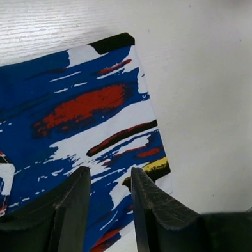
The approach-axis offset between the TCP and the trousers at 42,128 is 8.3 cm.
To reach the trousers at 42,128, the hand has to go left.
